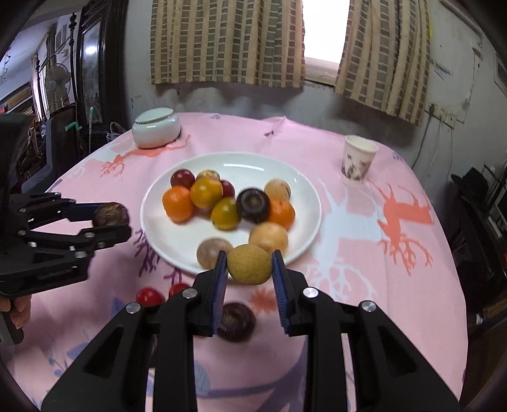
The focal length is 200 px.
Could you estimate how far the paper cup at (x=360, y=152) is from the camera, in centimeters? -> Roughly 30.2 centimeters
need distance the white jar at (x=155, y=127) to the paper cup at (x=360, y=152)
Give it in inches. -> Roughly 17.8 inches
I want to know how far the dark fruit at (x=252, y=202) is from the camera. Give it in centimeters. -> Roughly 22.3 centimeters
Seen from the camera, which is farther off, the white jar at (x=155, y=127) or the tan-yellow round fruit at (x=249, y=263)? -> The white jar
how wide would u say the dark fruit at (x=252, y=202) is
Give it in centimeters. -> Roughly 4.0 centimeters
